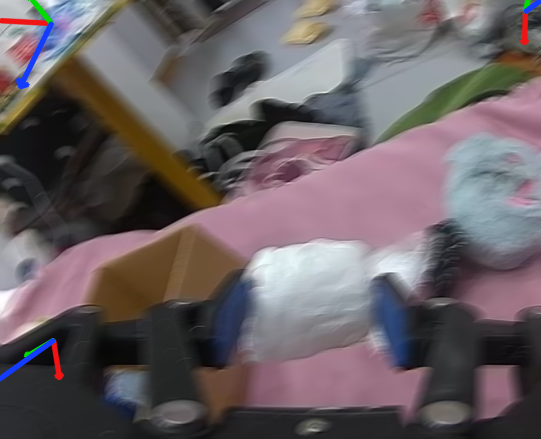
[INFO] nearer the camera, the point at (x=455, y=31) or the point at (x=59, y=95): the point at (x=455, y=31)
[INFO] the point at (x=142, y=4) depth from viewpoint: 2.57 metres
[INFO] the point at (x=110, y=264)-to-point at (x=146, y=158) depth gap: 0.65 metres
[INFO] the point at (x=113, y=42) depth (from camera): 1.58 metres
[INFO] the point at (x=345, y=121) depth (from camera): 1.25 metres
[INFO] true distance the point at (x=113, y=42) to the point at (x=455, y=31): 1.22 metres
